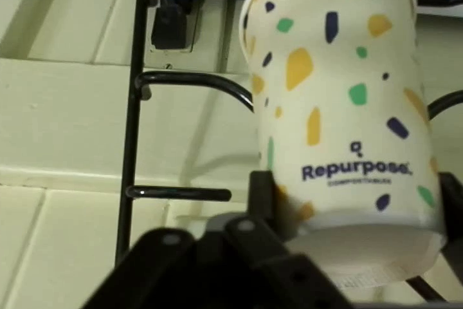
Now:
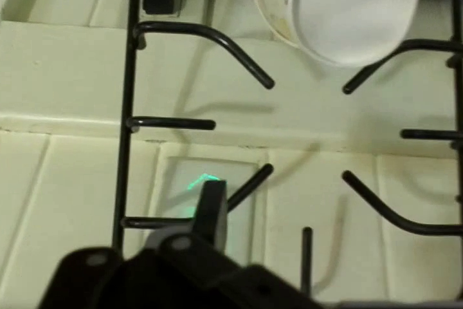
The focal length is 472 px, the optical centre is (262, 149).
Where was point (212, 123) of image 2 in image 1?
[227, 194]
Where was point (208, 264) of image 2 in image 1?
on the gripper
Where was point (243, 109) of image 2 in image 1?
hidden
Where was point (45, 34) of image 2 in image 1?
[44, 73]
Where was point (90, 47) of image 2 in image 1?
[93, 88]
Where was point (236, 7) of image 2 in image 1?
hidden
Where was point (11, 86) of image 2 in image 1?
[4, 134]
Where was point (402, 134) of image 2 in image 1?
hidden
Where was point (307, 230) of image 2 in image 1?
out of view
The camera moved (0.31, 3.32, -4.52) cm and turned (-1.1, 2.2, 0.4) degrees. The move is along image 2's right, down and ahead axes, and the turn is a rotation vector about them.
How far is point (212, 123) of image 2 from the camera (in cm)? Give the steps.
Same point in image 1: (227, 194)
Lens distortion: small
Without the rotation = (227, 194) rotated by (1.1, -2.2, -0.4) degrees = (209, 185)
Disparity in y = 185 - 123 = 62 px
Pixels from centre = 185 - 149 = 36 px
Depth = (focal length × move down - pixels from centre × move ahead) / disparity = (472 × 3.32 - 36 × (-4.52)) / 62 = (1567.04 - (-162.72)) / 62 = 1729.76 / 62 = 27.9 cm
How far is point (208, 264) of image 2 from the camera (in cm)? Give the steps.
Same point in image 1: it moves with the camera, so can't triangulate
Depth ≈ 10.6 cm
